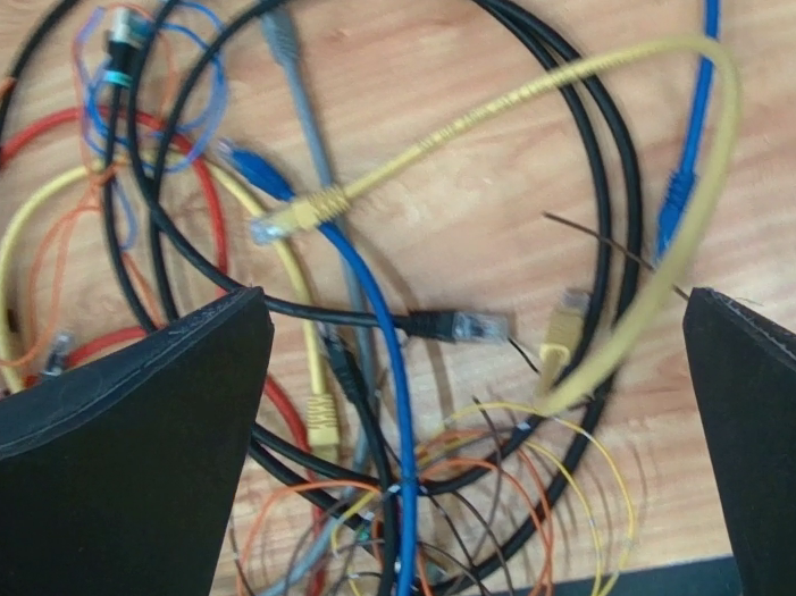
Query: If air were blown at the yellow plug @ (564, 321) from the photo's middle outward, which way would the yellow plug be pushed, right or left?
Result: right
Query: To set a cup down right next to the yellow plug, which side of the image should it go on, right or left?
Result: right
